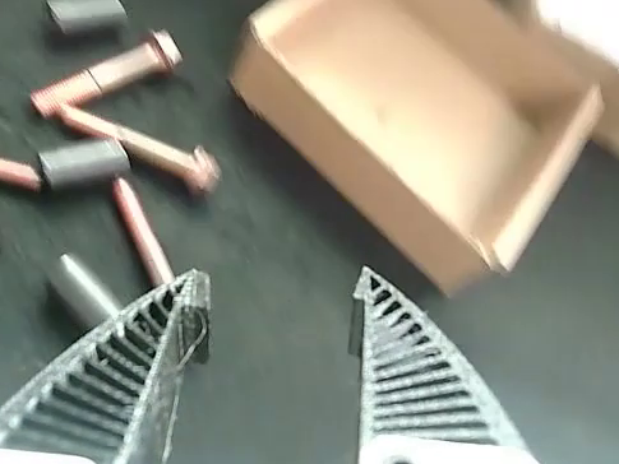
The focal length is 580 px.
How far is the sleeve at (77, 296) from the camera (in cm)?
20.6
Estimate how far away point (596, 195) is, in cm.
35.9
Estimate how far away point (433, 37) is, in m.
0.366
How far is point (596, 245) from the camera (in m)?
0.338
